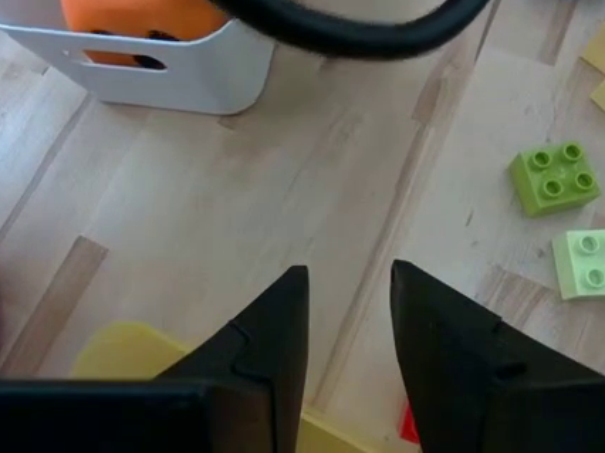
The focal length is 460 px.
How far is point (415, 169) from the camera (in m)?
0.263
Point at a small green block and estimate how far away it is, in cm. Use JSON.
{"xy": [595, 254], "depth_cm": 21.9}
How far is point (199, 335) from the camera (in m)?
0.248
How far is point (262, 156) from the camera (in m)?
0.276
